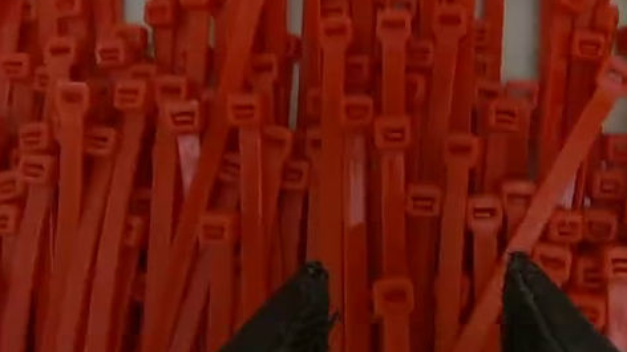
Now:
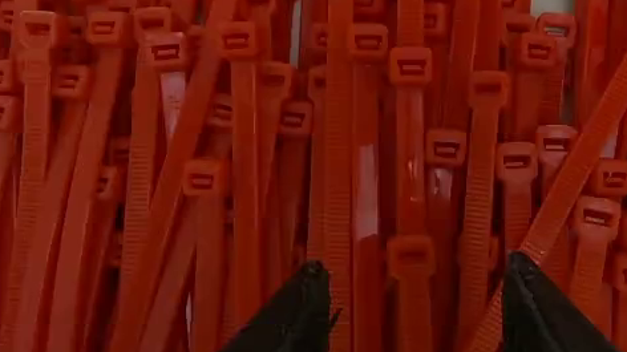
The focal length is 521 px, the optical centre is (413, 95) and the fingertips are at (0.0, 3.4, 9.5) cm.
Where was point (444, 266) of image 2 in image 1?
[421, 304]
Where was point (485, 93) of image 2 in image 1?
[458, 153]
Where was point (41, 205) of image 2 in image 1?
[75, 250]
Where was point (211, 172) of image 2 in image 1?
[223, 223]
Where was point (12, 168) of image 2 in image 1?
[49, 217]
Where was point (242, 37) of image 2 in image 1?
[249, 109]
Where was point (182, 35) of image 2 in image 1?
[197, 102]
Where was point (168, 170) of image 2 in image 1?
[185, 222]
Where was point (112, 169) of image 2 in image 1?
[136, 219]
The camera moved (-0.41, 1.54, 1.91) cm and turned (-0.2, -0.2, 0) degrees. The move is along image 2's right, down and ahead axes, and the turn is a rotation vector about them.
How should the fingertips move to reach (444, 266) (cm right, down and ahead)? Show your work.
Match in image 1: (421, 304)
Lens distortion: small
With the camera's turn undone = (421, 304) rotated by (0.2, 0.2, 0) degrees = (423, 302)
Disparity in y = 302 - 266 = 36 px
Pixels from centre = 302 - 95 = 207 px
Depth = (focal length * move down - pixels from centre * move ahead) / disparity = (521 * 1.54 - 207 * 1.91) / 36 = (802.34 - 395.37) / 36 = 406.97 / 36 = 11.3 cm
Right of the camera = (x - centre x) * depth / focal length = (444 - 413) * 11.3 / 521 = 0.7 cm
Down from the camera = (y - centre y) * depth / focal length = (266 - 95) * 11.3 / 521 = 3.7 cm
Offset = (right, down, depth) - fingertips = (0.7, 3.7, 11.3) - (0.0, 3.4, 9.5) = (0.7, 0.3, 1.8) cm
Between the fingers? no
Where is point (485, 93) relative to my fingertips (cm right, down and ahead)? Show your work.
Match in image 1: (458, 153)
Lens distortion: small
With the camera's turn undone = (458, 153) rotated by (0.2, 0.2, 0) degrees = (460, 151)
Disparity in y = 151 - 93 = 58 px
Pixels from centre = 151 - 95 = 56 px
Depth = (focal length * move down - pixels from centre * move ahead) / disparity = (521 * 1.54 - 56 * 1.91) / 58 = (802.34 - 106.96) / 58 = 695.38 / 58 = 12.0 cm
Right of the camera = (x - centre x) * depth / focal length = (485 - 413) * 12.0 / 521 = 1.7 cm
Down from the camera = (y - centre y) * depth / focal length = (93 - 95) * 12.0 / 521 = 0.0 cm
Offset = (right, down, depth) - fingertips = (1.7, 0.0, 12.0) - (0.0, 3.4, 9.5) = (1.7, -3.4, 2.5) cm
Between the fingers? no
